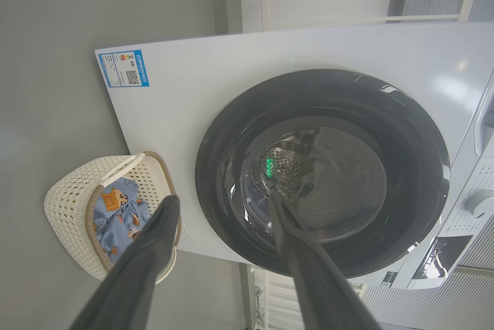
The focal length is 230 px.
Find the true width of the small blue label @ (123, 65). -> ~2.5 in
